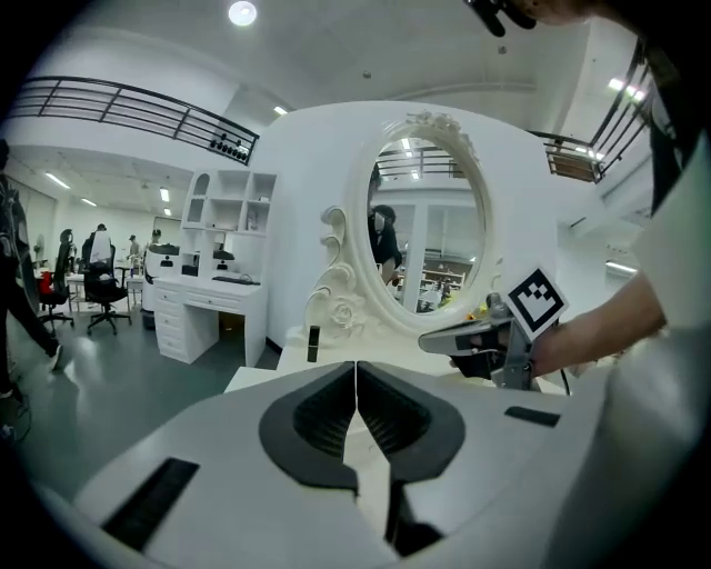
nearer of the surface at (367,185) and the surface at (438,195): surface at (367,185)
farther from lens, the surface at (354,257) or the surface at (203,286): surface at (203,286)
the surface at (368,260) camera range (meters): 0.371
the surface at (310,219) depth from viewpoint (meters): 1.477
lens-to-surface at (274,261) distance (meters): 1.672
